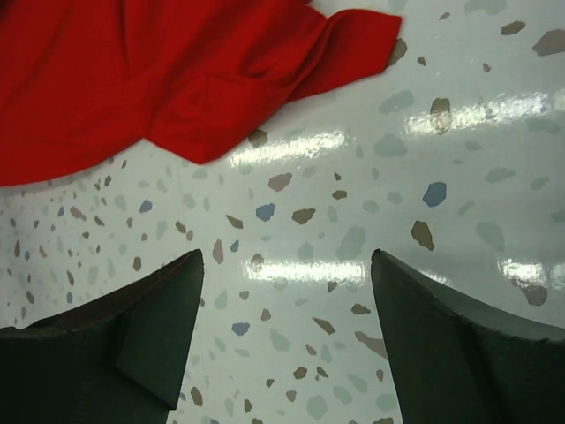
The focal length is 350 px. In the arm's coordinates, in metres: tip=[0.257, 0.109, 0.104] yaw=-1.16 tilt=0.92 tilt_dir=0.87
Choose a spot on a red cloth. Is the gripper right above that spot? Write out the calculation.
Red cloth: at (101, 75)
Spot straight below the gripper: (359, 234)
Error right in the image ≈ -0.252 m
Error up in the image ≈ 0.138 m
Image right, in the arm's axes = (cos(yaw), sin(yaw)) = (cos(-1.16), sin(-1.16)) = (0.399, -0.917)
Image up, in the arm's axes = (-sin(yaw), cos(yaw)) = (0.917, 0.399)
Move = error right · image right + error up · image up = -0.252 · (0.399, -0.917) + 0.138 · (0.917, 0.399) = (0.026, 0.286) m
New position = tip + move = (0.257, 0.109) + (0.026, 0.286) = (0.283, 0.395) m
Length of the move = √(0.026² + 0.286²) = 0.287 m
Lined up (within 0.02 m)? 0.287 ≥ 0.02, so no
